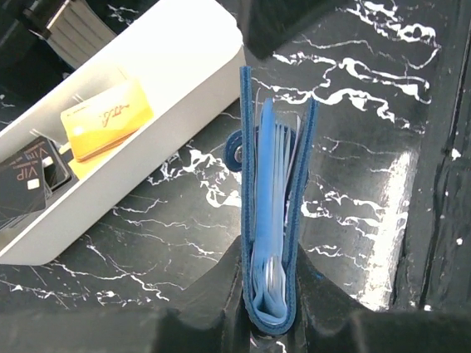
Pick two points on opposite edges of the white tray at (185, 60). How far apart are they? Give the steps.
Physical span ≈ 12.1 cm
Edge pixels: (55, 88), (134, 186)
Span in the image = √((134 - 55)² + (186 - 88)²) = 126 px
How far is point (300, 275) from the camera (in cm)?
10.0
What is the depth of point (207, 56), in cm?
42.7
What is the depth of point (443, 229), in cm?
38.0
